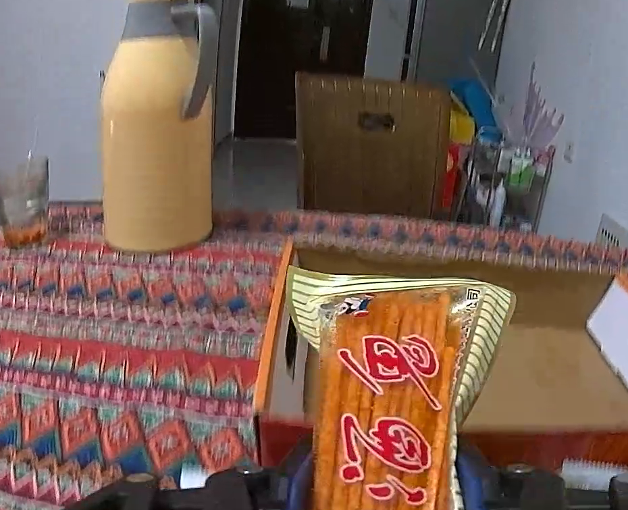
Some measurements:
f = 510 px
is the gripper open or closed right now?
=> closed on a snack packet
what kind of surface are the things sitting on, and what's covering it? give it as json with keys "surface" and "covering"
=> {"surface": "table", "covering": "colorful patterned cloth"}
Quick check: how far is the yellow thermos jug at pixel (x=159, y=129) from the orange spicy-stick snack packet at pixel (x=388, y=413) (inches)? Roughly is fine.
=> 19 inches.
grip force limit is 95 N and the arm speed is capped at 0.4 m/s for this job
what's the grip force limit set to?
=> 95 N
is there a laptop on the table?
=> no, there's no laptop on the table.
